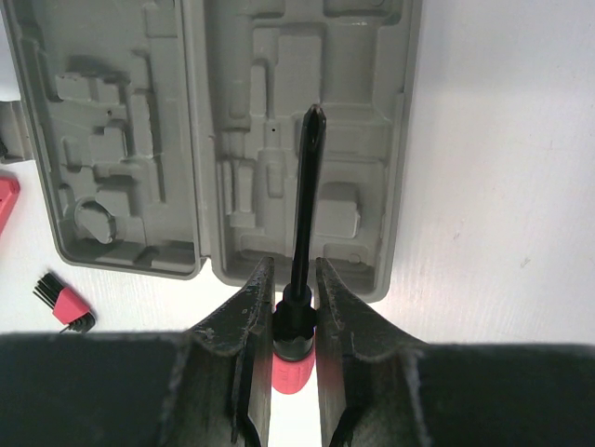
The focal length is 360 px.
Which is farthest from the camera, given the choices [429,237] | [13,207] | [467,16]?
[13,207]

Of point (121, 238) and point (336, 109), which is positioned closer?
point (336, 109)

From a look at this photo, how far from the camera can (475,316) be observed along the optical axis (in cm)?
25.4

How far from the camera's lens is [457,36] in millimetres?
201

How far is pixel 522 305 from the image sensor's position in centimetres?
24.5

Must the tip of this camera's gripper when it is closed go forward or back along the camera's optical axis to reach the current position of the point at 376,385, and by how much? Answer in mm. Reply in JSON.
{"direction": "back", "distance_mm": 105}

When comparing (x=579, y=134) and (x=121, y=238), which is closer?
(x=579, y=134)

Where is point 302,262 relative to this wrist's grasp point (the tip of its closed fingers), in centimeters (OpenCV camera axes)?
(0.3, -0.3, -2.2)

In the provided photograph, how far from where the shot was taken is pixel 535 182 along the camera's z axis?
0.218 meters

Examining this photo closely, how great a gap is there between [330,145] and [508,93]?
0.105m

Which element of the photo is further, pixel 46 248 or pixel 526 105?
pixel 46 248

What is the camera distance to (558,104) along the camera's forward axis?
202mm

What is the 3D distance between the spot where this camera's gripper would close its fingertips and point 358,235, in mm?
97

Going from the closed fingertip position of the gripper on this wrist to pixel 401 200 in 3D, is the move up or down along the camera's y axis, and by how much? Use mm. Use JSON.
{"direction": "up", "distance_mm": 32}

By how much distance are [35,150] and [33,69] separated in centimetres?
5.4

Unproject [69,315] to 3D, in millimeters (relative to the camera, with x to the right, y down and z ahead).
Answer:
(-208, 82, 323)

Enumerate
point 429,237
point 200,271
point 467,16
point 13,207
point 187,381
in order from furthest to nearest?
point 13,207, point 200,271, point 429,237, point 467,16, point 187,381

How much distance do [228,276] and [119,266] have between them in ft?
0.293

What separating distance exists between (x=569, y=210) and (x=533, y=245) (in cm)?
2.9

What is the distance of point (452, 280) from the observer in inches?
9.79

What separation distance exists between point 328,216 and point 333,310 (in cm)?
14.5

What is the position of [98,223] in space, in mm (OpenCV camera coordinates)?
(-154, 0, 275)

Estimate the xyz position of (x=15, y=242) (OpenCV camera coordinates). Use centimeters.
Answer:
(-25.0, 1.7, 31.6)

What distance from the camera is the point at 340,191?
0.231m

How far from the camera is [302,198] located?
0.398 ft

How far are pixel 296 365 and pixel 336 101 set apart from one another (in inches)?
5.84

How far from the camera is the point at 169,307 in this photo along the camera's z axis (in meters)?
0.305
